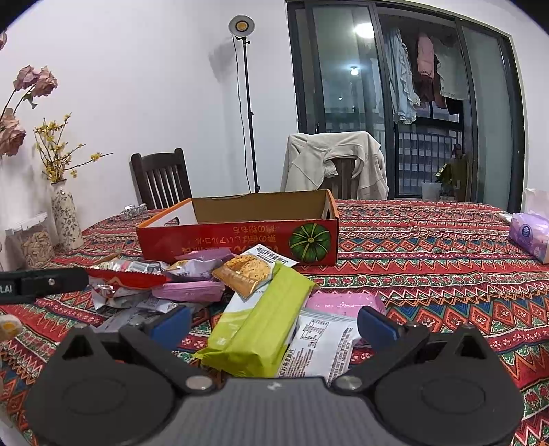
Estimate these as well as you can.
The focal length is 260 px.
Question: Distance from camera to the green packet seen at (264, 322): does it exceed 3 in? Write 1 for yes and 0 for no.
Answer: 1

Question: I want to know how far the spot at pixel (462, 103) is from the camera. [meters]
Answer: approx. 2.570 m

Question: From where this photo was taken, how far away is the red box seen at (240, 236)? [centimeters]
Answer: approx. 36.2 cm

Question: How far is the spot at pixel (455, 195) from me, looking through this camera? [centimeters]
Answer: approx. 309.8 cm

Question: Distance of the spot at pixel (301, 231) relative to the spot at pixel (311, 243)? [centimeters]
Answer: approx. 2.2 cm

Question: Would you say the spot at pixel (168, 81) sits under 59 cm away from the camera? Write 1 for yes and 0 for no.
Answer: 0

